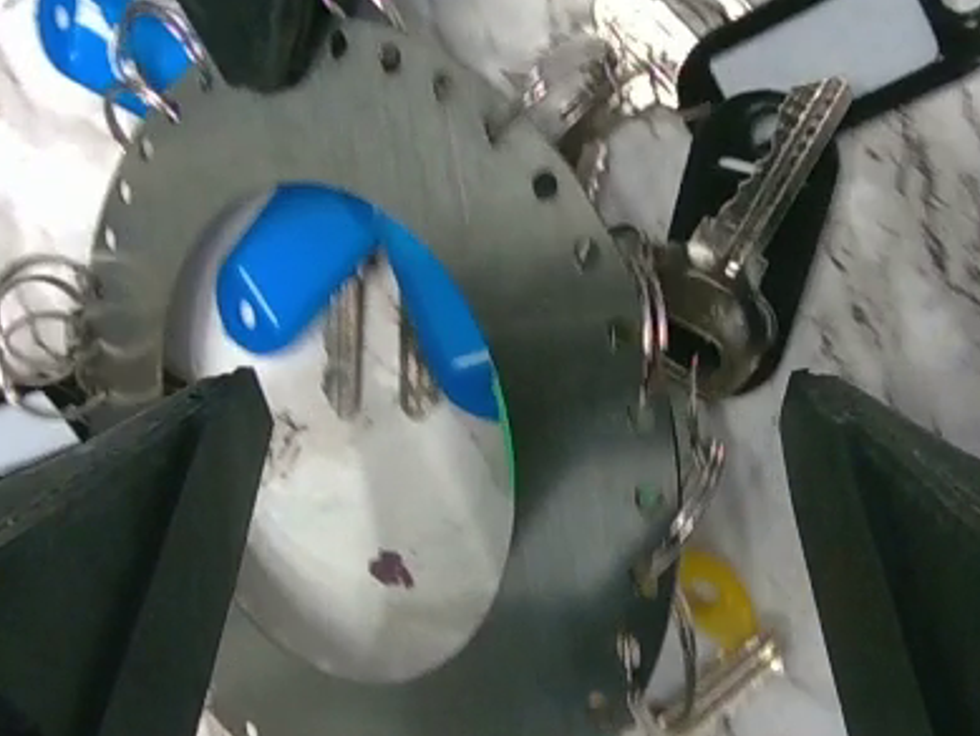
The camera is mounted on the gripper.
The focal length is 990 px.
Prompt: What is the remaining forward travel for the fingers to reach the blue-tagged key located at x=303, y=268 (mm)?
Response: 34 millimetres

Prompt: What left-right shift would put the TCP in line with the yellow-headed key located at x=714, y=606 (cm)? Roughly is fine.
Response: right by 3 centimetres

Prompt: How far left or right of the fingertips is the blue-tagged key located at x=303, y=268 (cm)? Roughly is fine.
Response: left by 4 centimetres

